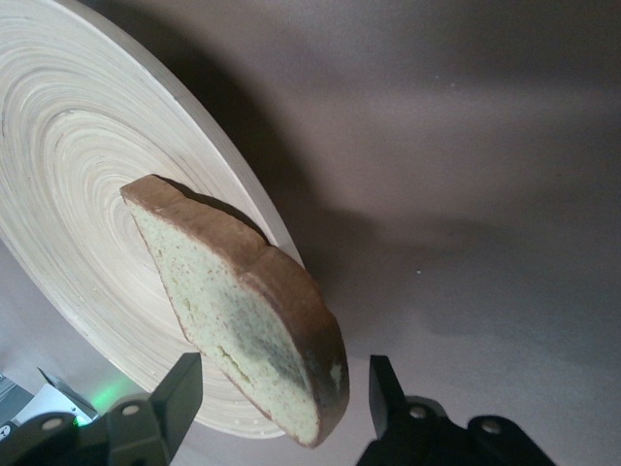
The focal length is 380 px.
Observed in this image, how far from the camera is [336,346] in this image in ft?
0.450

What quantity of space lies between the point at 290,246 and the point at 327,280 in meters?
0.066

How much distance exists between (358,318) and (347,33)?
142mm

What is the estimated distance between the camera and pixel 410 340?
0.200 m

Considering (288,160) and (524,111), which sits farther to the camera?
(288,160)

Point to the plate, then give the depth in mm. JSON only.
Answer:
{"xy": [57, 194], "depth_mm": 272}

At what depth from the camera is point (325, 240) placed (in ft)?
0.631

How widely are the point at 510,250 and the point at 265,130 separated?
0.118 m

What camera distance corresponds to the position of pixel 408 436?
0.098m

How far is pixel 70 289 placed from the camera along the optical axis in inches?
12.68

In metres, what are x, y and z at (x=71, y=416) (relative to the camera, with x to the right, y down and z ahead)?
(-0.070, 0.053, 0.108)

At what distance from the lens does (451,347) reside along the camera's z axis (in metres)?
0.188

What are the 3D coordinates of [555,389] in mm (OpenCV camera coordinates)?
(111, 71, 171)

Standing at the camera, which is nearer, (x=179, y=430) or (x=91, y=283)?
(x=179, y=430)

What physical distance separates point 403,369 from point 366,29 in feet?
0.571

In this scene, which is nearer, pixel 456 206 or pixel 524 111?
pixel 524 111

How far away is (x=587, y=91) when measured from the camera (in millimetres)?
111

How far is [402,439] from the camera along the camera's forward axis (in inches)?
3.77

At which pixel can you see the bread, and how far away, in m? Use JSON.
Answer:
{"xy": [247, 310], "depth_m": 0.145}
